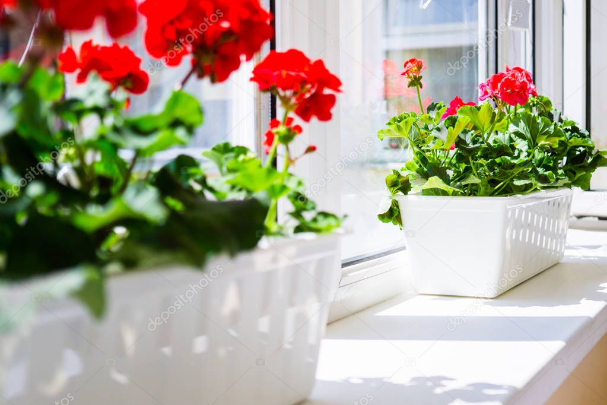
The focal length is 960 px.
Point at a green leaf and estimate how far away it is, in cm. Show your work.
Location: (124, 209)
Edges: (74, 221), (160, 199)
Size in the image = √((160 − 74)² + (221 − 199)²) = 89 px
Physical size ≈ 7.2 cm
Depth = focal length × physical size ÷ size in the image = 960 × 7.2 ÷ 89 = 77.7 cm
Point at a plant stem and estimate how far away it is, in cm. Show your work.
Location: (269, 163)
Edges: (270, 233), (285, 108)
Size in the image = √((285 − 270)² + (233 − 108)²) = 126 px
Physical size ≈ 12.8 cm
Depth = focal length × physical size ÷ size in the image = 960 × 12.8 ÷ 126 = 97.5 cm
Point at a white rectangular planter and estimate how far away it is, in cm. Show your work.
Location: (482, 240)
Edges: (407, 250), (568, 227)
Size in the image = √((568 − 407)² + (250 − 227)²) = 163 px
Physical size ≈ 26.9 cm
Depth = focal length × physical size ÷ size in the image = 960 × 26.9 ÷ 163 = 158.4 cm
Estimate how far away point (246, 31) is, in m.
0.891
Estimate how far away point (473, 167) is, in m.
1.611
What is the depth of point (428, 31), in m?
1.942
